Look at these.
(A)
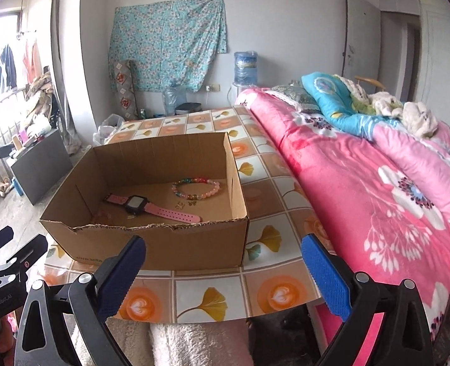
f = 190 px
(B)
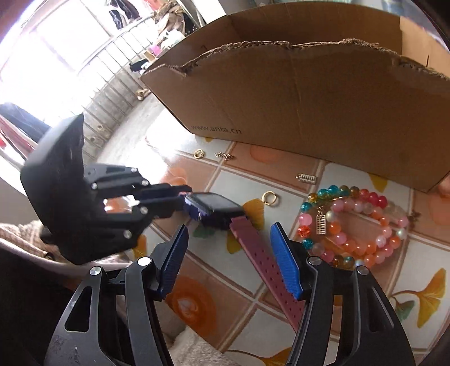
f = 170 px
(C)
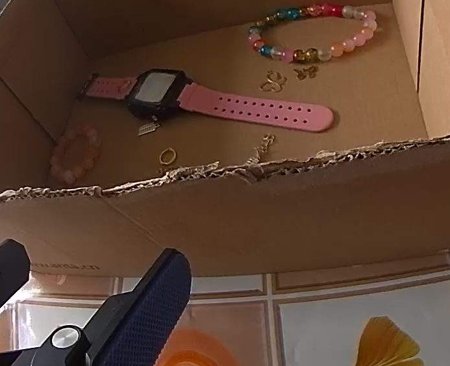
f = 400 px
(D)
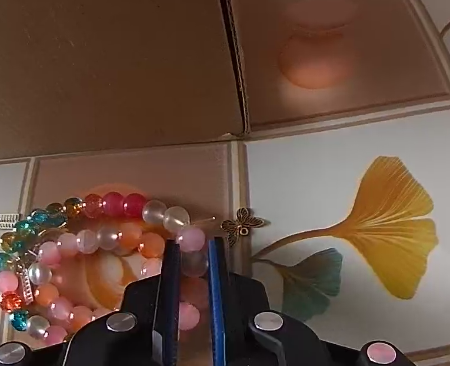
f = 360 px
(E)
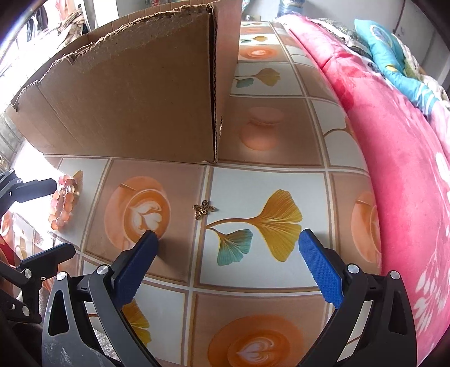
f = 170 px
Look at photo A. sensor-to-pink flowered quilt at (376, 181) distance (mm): 366
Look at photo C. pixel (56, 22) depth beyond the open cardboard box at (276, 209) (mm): 190
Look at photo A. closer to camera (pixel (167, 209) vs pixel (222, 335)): pixel (222, 335)
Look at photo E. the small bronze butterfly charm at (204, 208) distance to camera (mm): 122
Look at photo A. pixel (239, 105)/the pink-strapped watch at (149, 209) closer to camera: pink-strapped watch at (149, 209)
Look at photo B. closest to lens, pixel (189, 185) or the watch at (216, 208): watch at (216, 208)
